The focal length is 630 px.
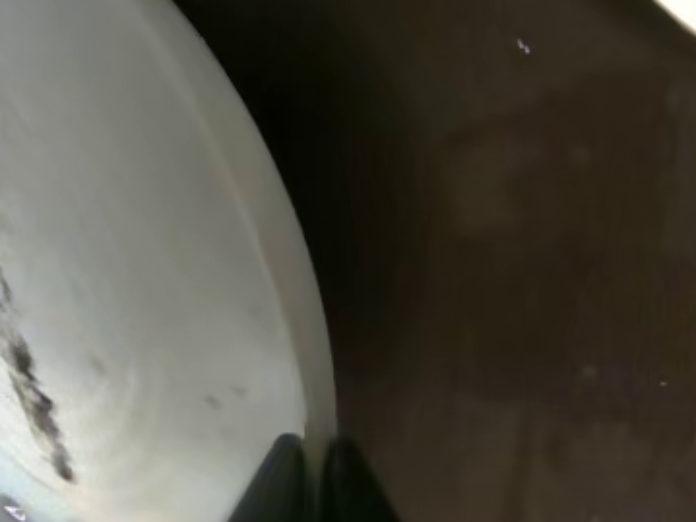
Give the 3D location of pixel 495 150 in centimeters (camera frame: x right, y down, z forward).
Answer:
(2.9, -2.2, 12.5)

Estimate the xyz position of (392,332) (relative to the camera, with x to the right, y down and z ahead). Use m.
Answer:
(0.010, 0.016, 0.139)

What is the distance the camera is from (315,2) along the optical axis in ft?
0.429

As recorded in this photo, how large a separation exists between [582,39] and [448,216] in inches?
1.62

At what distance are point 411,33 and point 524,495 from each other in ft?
0.323

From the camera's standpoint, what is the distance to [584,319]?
0.125 meters

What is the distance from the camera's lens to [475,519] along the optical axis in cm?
14.1

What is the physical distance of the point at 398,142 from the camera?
0.428 ft

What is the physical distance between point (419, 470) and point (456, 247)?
52mm

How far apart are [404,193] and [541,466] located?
63 millimetres

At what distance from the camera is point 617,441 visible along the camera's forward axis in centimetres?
12.8

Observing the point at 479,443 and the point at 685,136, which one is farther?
the point at 479,443

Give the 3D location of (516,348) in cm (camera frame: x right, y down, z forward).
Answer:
(3.4, 1.8, 13.1)

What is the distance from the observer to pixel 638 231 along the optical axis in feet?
0.392

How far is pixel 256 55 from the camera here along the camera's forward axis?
0.137 meters

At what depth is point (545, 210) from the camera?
12.4 cm

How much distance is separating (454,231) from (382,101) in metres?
0.031

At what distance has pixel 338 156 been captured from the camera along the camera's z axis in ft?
0.443

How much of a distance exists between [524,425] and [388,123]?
0.225ft

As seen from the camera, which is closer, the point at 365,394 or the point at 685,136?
the point at 685,136
